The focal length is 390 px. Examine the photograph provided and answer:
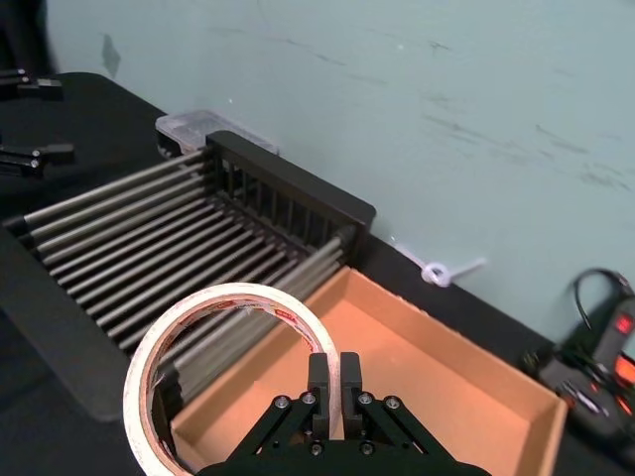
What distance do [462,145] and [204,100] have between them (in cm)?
40.7

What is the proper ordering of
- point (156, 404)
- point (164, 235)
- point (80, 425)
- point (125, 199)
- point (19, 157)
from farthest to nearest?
1. point (164, 235)
2. point (125, 199)
3. point (19, 157)
4. point (80, 425)
5. point (156, 404)

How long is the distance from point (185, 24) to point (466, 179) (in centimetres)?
44.7

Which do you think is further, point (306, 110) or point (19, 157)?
point (306, 110)

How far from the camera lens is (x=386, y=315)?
1.192 feet

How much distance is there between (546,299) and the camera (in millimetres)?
361

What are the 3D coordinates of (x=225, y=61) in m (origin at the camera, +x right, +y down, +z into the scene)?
(-0.126, -0.244, 0.520)

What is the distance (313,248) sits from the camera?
16.21 inches

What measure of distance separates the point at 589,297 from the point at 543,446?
14.1 centimetres

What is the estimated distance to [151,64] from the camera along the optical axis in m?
0.65

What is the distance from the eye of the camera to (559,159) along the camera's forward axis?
11.99 inches

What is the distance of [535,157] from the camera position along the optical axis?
1.035 feet

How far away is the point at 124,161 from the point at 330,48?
0.33 metres

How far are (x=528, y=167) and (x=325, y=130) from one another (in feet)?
0.73

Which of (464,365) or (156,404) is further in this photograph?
(464,365)

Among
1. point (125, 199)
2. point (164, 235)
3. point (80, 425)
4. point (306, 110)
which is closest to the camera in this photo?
point (80, 425)

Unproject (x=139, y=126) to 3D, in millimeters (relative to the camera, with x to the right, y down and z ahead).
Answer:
(-290, -189, 624)

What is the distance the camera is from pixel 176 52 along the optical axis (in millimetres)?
585

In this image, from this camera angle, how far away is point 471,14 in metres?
0.30

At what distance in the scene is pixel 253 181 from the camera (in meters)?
0.43

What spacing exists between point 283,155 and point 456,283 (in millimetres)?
275

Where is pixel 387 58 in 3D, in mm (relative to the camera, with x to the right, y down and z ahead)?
(63, -175, 366)
